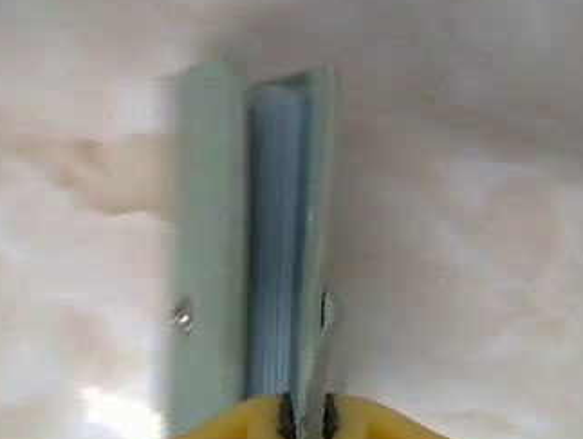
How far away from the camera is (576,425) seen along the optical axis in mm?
178

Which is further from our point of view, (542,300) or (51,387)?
(51,387)

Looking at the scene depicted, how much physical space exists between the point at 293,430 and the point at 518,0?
13.2 centimetres

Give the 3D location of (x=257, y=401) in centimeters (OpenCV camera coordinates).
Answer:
(-0.4, 2.3, 9.1)

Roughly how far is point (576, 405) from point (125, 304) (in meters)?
0.125

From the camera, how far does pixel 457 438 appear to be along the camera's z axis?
18.6 cm

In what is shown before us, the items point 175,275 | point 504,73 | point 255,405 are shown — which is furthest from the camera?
point 175,275

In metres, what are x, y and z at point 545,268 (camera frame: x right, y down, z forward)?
(0.064, 0.012, 0.177)

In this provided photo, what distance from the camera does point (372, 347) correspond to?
7.48 inches

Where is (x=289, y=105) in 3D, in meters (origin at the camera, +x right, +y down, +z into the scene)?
(0.000, -0.029, 0.177)

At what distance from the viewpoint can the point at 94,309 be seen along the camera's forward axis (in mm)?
212

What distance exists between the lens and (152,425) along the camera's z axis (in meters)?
0.210

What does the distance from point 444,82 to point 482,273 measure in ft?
0.163

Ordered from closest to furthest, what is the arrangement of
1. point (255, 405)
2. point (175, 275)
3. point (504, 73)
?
point (255, 405), point (504, 73), point (175, 275)

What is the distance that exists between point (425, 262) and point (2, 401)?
0.450 ft

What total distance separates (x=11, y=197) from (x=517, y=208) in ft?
0.482

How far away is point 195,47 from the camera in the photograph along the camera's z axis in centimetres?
19.7

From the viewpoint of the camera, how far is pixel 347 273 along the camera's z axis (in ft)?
0.625

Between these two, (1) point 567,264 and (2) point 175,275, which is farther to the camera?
(2) point 175,275

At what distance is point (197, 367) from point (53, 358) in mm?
56

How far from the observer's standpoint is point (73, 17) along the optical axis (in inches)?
8.12

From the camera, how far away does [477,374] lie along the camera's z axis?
7.24 inches

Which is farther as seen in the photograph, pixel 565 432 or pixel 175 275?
pixel 175 275
